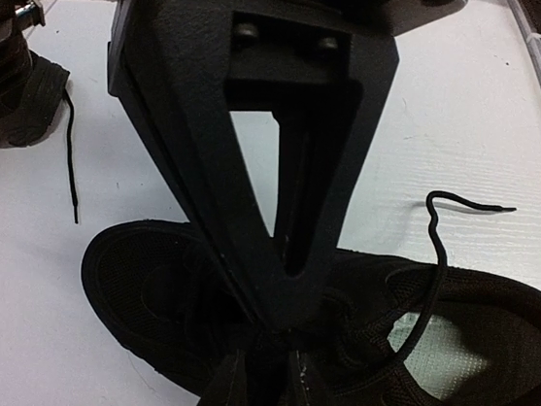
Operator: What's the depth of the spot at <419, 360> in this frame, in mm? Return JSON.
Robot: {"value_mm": 141}
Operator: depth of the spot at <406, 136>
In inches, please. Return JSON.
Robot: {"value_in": 9.3}
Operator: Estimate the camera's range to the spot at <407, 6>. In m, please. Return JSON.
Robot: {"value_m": 0.061}
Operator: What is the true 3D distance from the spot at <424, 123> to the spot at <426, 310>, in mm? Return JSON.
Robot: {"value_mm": 182}
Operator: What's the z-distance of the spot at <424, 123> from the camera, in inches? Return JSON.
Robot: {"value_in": 9.4}
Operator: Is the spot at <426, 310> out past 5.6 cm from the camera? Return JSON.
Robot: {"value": true}
